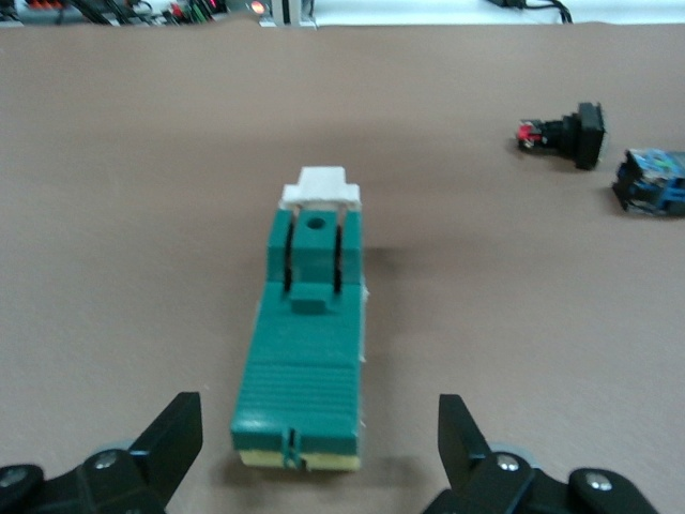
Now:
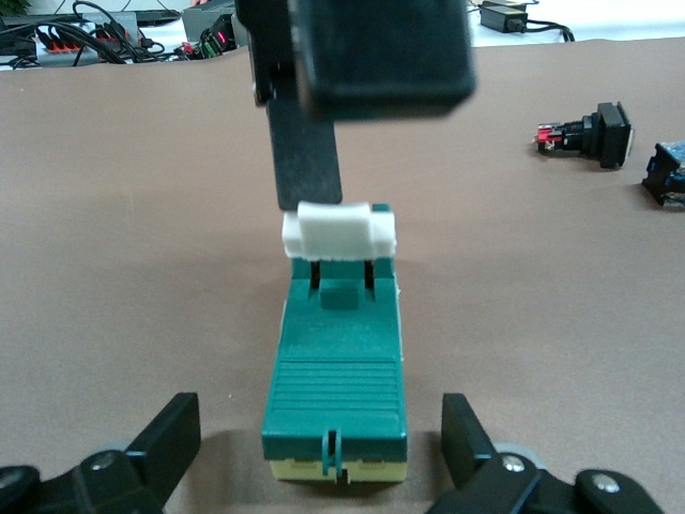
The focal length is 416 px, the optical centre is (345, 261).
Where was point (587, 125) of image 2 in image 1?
[565, 126]
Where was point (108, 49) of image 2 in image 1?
[91, 8]
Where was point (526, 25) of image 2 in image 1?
[525, 1]
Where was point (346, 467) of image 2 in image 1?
[306, 458]
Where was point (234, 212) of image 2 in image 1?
[218, 201]
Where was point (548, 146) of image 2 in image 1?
[527, 143]
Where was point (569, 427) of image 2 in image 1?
[508, 426]
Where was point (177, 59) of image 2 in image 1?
[165, 22]
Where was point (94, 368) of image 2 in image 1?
[81, 356]
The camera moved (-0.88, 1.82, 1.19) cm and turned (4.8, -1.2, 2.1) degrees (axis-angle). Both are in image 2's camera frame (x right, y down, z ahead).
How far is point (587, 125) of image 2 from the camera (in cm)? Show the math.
Match in image 1: (565, 126)
Lens distortion: small
With the camera's turn undone = (565, 126) rotated by (-4.8, 1.2, -2.1) degrees = (566, 154)
Shift in y = 154 − 125 = 29 px
Pixels from centre = 154 − 261 = -107 px
Depth = (focal length × move down − pixels from centre × move ahead) ÷ shift = (416 × 1.82 − (-107) × 1.19) ÷ 29 = (757.12 − (-127.33)) ÷ 29 = 884.45 ÷ 29 = 30.5 cm
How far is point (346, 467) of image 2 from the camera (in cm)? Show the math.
Match in image 1: (306, 458)
Lens distortion: small
With the camera's turn undone = (306, 458) rotated by (-4.8, 1.2, -2.1) degrees = (321, 503)
Shift in y = 503 − 467 = 36 px
Pixels from centre = 503 − 261 = 242 px
Depth = (focal length × move down − pixels from centre × move ahead) ÷ shift = (416 × 1.82 − 242 × 1.19) ÷ 36 = (757.12 − 287.98) ÷ 36 = 469.14 ÷ 36 = 13.0 cm
